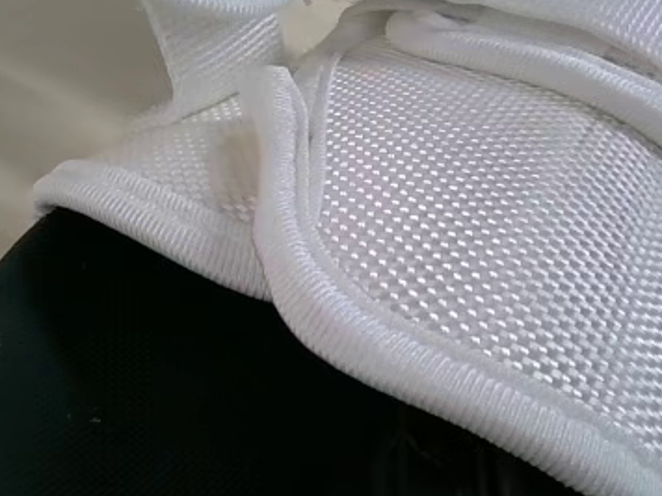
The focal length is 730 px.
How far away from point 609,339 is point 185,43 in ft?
0.226

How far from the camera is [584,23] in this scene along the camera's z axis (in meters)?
0.094

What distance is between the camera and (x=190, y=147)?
3.78 inches

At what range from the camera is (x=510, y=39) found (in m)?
0.097

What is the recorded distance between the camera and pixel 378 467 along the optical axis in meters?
0.061

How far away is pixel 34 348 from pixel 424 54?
0.209 feet

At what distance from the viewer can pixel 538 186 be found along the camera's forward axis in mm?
81

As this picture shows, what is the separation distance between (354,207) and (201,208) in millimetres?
20

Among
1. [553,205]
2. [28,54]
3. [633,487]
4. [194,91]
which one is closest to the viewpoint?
[633,487]

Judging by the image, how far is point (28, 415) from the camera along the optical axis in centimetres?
8.9

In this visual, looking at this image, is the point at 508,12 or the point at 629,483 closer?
the point at 629,483

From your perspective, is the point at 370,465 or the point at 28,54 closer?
the point at 370,465

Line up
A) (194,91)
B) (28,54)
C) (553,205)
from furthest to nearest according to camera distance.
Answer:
(28,54)
(194,91)
(553,205)

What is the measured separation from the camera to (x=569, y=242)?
0.246 ft

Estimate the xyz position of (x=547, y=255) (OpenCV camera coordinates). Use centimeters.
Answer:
(2.2, 0.1, 7.3)

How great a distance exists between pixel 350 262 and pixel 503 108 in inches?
1.33

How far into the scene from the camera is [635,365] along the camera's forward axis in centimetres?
6.6

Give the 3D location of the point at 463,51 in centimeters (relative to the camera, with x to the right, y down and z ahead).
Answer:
(1.8, -2.6, 9.8)

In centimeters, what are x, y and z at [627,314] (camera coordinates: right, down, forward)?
(2.9, 0.7, 7.0)

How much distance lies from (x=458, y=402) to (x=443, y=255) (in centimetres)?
1.7

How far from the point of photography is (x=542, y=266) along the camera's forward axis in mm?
72

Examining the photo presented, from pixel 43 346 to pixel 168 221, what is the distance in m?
0.025

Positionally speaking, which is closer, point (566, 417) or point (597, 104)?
point (566, 417)
